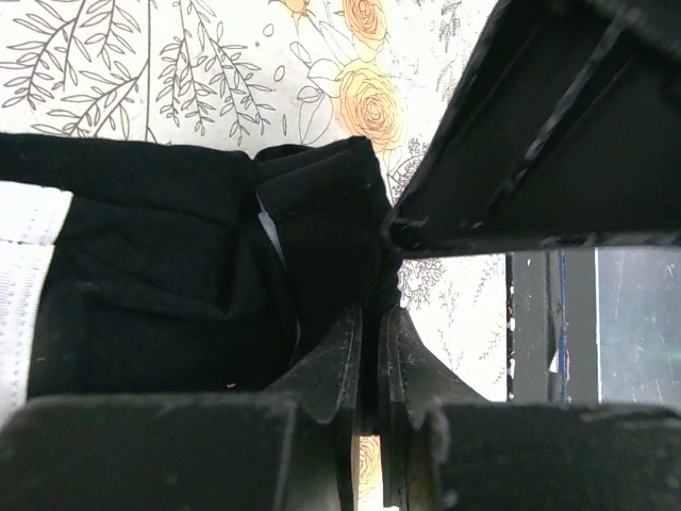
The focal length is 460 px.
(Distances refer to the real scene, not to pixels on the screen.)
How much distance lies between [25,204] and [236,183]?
5.1 cm

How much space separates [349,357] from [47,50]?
0.369ft

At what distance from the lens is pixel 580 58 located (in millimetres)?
94

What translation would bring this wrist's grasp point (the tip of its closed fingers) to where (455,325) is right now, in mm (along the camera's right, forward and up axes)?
(46, 79, -15)

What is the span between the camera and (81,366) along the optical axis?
0.11 m

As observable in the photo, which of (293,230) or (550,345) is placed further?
(550,345)

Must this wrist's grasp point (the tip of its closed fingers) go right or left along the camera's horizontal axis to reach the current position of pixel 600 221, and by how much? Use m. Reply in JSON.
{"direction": "right", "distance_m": 0.045}

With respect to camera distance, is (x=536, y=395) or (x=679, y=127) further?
(x=536, y=395)

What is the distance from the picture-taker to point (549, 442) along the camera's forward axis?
3.0 centimetres

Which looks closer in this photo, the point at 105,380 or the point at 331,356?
the point at 331,356

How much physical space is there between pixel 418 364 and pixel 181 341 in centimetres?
7.1

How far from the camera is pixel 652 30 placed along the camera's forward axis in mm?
74

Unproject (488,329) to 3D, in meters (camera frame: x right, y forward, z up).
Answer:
(0.082, 0.247, -0.041)

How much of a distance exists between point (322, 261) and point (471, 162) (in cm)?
5.6

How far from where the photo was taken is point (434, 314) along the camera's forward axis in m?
0.22

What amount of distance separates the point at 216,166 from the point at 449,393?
94mm

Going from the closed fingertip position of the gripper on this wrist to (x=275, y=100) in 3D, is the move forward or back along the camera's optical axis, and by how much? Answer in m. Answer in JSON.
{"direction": "forward", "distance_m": 0.021}

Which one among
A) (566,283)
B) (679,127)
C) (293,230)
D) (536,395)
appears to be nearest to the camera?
(679,127)

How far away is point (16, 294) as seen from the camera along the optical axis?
4.26 inches

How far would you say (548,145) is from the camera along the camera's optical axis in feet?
0.32

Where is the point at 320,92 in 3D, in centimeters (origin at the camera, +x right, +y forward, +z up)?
(-0.7, 18.3, 6.5)

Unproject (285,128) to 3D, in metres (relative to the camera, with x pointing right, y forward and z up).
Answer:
(-0.020, 0.171, 0.047)

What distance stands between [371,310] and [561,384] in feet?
0.72

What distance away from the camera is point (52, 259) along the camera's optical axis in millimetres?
112

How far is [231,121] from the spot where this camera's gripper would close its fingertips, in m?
0.08

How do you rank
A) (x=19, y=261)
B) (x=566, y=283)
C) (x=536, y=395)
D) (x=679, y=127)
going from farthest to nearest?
1. (x=566, y=283)
2. (x=536, y=395)
3. (x=19, y=261)
4. (x=679, y=127)

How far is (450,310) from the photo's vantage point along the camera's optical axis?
22.6 centimetres
